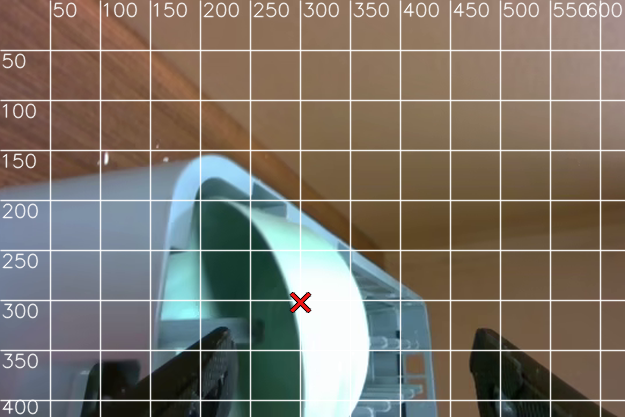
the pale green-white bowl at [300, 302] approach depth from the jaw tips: 20mm.
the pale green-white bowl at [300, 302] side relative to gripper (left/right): Left.
